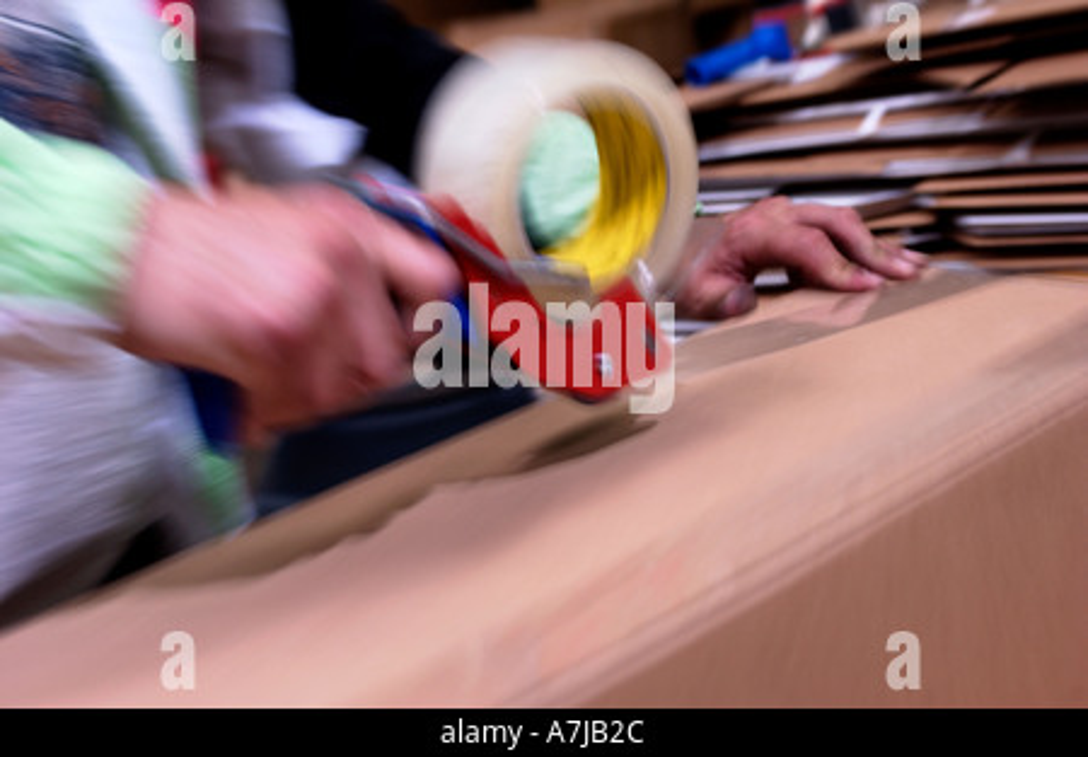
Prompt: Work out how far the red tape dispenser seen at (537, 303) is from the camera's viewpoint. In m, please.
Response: 0.696 meters, roughly.

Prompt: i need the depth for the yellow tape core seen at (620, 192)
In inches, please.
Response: Depth: 32.1 inches.

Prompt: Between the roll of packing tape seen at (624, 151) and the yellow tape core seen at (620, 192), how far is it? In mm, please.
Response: Just about 19 millimeters.

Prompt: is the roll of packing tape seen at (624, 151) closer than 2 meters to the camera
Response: Yep.

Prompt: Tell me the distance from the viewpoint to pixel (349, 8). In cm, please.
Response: Estimated at 110.3 centimeters.

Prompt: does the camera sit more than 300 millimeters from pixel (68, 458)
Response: Yep.

